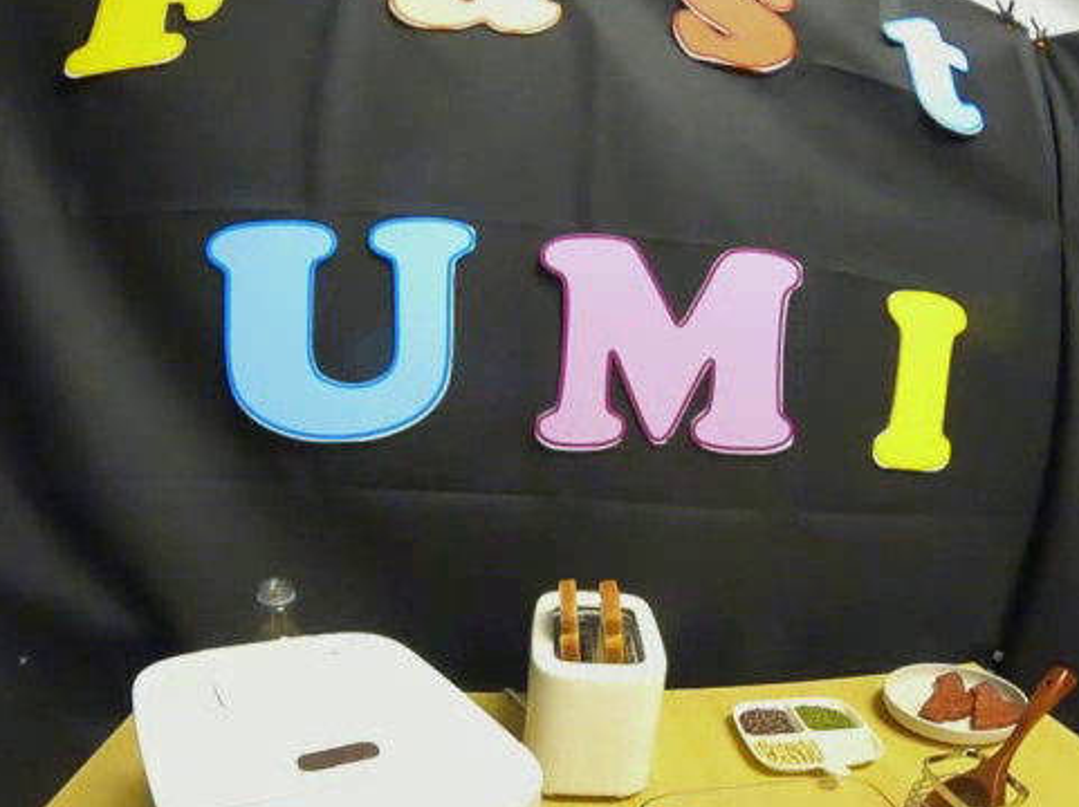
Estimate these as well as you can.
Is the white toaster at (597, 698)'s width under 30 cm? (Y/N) Y.
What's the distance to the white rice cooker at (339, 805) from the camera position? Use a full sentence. Measured from the camera, the white rice cooker at (339, 805) is 35.6 cm away.
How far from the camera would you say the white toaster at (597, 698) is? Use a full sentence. Along the camera's viewing axis, the white toaster at (597, 698) is 58.9 cm out.
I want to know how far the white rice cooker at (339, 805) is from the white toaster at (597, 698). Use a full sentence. The vector from the white rice cooker at (339, 805) to the white toaster at (597, 698) has a length of 29.8 cm.
